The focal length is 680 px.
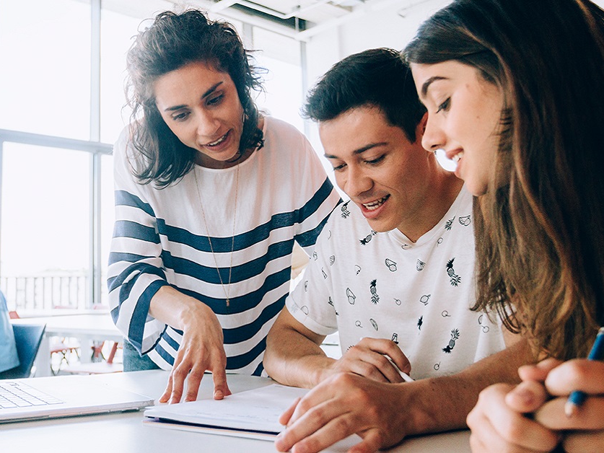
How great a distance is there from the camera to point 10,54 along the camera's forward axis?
5.44 meters

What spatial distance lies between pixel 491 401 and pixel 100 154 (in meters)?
5.73

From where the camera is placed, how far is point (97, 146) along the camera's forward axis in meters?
5.92

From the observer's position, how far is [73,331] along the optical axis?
362 cm

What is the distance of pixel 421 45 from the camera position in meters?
0.95

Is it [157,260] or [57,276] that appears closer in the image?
[157,260]

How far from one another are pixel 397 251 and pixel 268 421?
65 centimetres

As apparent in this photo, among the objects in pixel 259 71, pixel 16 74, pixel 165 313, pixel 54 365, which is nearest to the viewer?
pixel 165 313

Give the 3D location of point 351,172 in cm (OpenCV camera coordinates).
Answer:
(10, -11, 141)

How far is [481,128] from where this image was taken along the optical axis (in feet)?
2.91

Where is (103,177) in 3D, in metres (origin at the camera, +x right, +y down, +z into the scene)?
(-1.75, -0.44, 6.00)

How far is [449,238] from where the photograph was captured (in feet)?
4.48

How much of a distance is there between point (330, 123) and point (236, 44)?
14.3 inches

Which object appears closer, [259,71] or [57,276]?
[259,71]

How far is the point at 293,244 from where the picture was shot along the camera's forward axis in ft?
5.52

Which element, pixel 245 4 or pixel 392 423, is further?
pixel 245 4

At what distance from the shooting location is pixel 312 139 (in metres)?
7.34

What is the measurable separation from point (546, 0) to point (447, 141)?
25cm

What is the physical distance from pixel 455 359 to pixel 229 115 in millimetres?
727

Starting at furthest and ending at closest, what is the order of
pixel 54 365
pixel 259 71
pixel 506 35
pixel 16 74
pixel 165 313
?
pixel 54 365 > pixel 16 74 > pixel 259 71 > pixel 165 313 > pixel 506 35

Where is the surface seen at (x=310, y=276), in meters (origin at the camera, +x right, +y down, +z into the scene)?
(0.02, 0.12, 1.57)

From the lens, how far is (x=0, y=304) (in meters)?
3.25

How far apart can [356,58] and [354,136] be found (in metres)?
0.20
